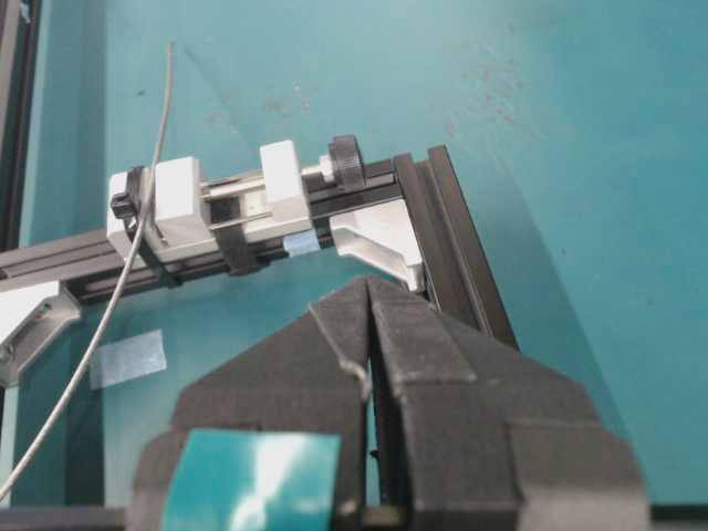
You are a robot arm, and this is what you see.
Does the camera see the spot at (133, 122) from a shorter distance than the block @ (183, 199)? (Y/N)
N

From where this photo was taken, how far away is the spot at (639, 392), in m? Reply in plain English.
Along the camera's viewing axis, the spot at (639, 392) is 0.242 m out.

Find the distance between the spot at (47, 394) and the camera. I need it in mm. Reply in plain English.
In this image, the depth of the spot at (47, 394) is roughly 272 mm.

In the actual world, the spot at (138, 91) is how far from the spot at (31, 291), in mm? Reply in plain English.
The distance from the spot at (138, 91) to the spot at (31, 291) is 147 mm.

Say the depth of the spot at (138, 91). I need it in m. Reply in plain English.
The z-distance from the camera to the spot at (138, 91) is 0.364 m.

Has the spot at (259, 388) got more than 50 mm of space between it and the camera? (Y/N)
Y

